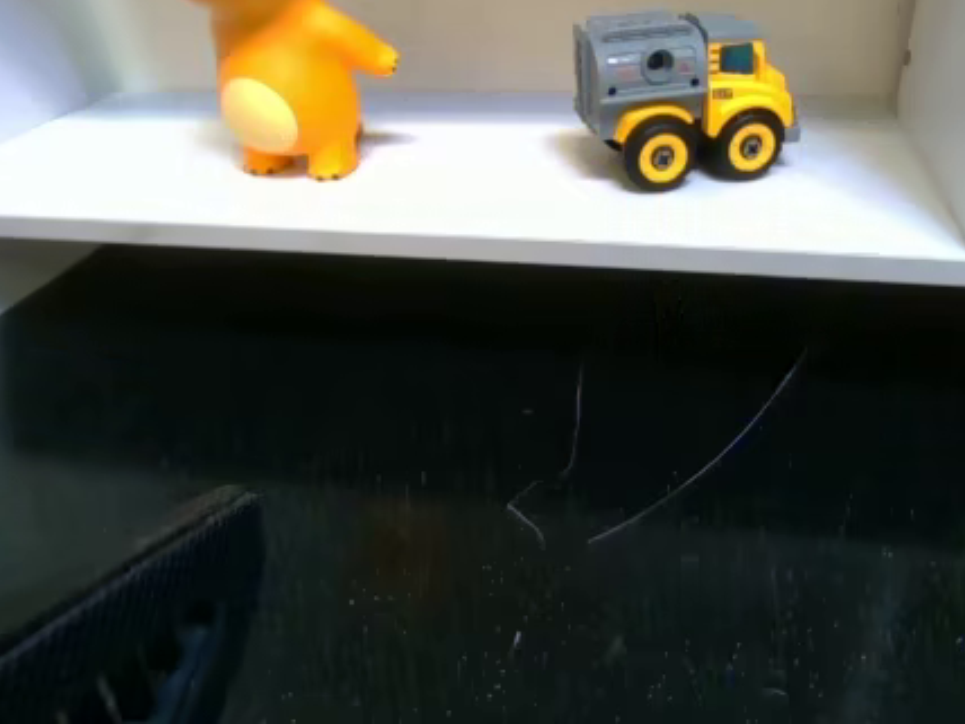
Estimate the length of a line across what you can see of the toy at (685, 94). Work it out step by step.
Physical span: about 6.5 cm
Opposite edges: (679, 17), (691, 167)
Span in pixels = sqrt((691 - 679)^2 + (167 - 17)^2) = 150 px
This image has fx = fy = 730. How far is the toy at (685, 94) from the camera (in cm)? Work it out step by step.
Depth = focal length * physical span / span in pixels = 730 * 6.5 / 150 = 31.6 cm
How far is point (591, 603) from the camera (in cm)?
26.1
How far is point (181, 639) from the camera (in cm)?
8.2
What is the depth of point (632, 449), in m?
0.325
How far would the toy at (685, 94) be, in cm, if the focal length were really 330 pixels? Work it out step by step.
Depth = focal length * physical span / span in pixels = 330 * 6.5 / 150 = 14.3 cm
